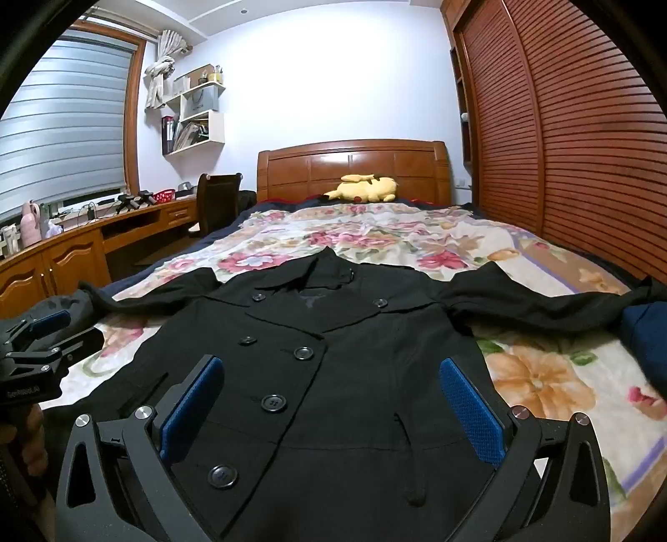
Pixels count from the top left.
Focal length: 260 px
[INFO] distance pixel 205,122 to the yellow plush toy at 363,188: 4.8 feet
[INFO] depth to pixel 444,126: 5.2 feet
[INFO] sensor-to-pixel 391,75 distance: 4.9 feet
